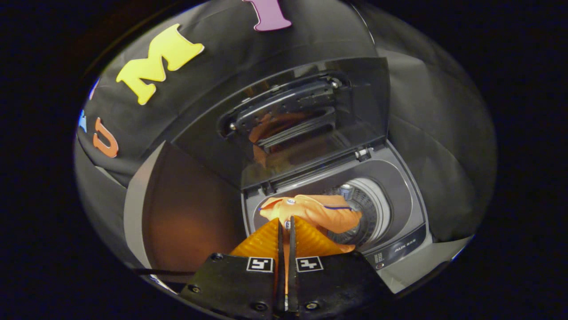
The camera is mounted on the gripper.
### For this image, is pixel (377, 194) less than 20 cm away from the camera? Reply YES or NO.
NO

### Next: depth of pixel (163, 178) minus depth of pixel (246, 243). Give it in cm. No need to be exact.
Around 9 cm

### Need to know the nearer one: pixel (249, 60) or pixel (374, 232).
Pixel (374, 232)

